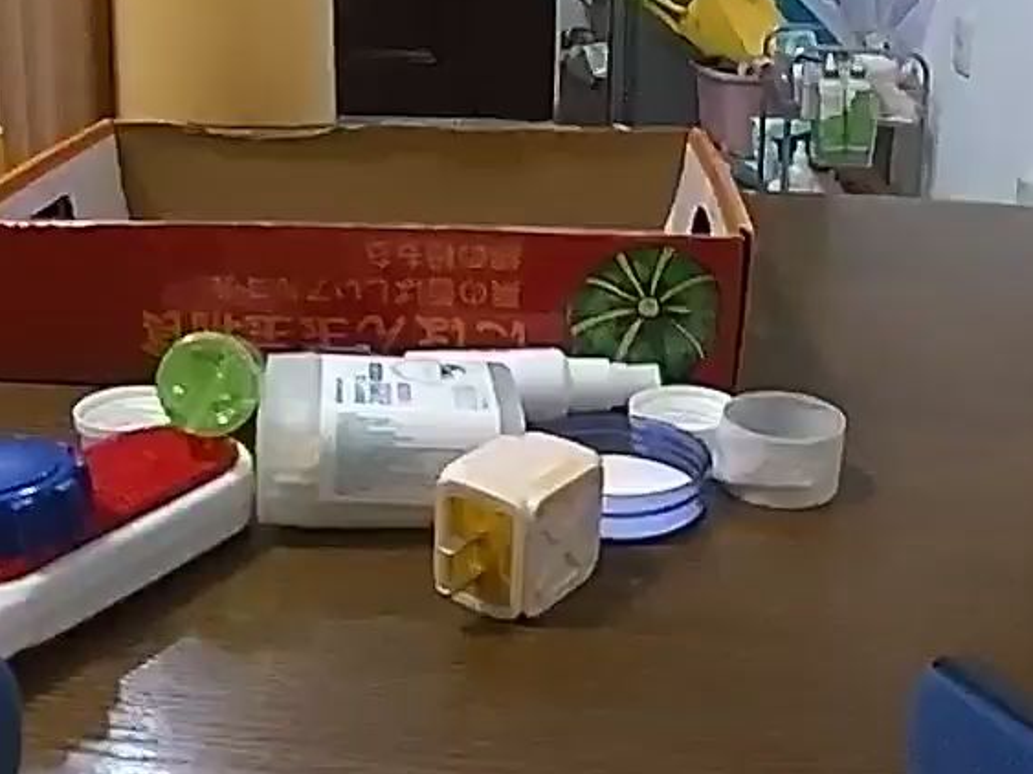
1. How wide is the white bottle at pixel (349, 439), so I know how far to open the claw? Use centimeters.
6.8 cm
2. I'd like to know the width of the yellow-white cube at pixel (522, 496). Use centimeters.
4.7 cm
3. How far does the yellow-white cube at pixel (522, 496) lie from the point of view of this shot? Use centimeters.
37.0 cm
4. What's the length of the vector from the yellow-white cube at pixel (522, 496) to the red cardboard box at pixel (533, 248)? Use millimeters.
162 mm
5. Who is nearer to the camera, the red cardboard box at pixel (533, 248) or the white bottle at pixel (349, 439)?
the white bottle
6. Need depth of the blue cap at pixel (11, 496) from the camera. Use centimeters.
34.5 cm
